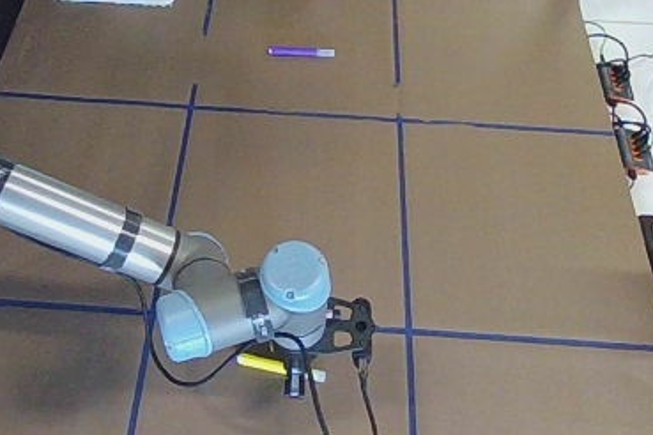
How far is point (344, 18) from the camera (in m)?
1.389
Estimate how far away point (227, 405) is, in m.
0.946
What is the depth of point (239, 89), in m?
1.274
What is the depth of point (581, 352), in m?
0.987
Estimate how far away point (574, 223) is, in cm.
111.5
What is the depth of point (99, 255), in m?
0.794
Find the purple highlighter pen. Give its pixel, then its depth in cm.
(289, 52), 133.1 cm
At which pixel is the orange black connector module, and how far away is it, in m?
(614, 76), 1.385 m
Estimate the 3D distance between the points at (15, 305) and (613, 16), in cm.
141.8
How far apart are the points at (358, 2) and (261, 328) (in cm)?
88.3
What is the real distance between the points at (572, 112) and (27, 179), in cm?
98.9
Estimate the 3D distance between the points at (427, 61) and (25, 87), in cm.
79.8
